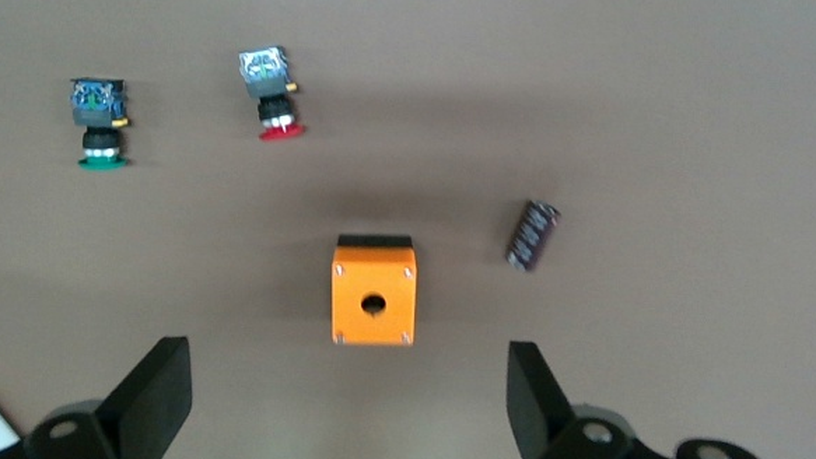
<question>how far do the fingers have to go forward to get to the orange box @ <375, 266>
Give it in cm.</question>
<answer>29.5 centimetres.</answer>
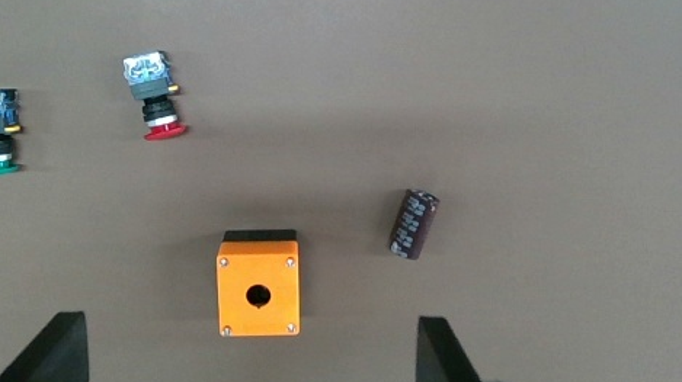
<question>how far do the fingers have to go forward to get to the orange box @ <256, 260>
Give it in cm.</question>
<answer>32.4 centimetres.</answer>
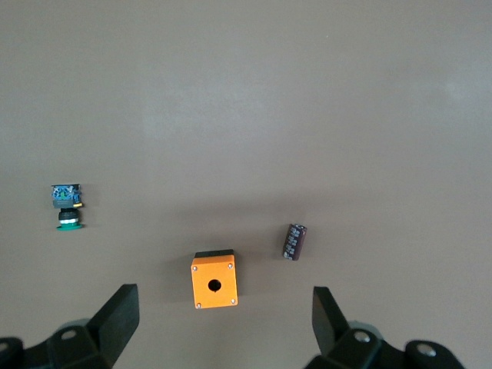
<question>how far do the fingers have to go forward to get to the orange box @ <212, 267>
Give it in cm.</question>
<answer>31.9 centimetres.</answer>
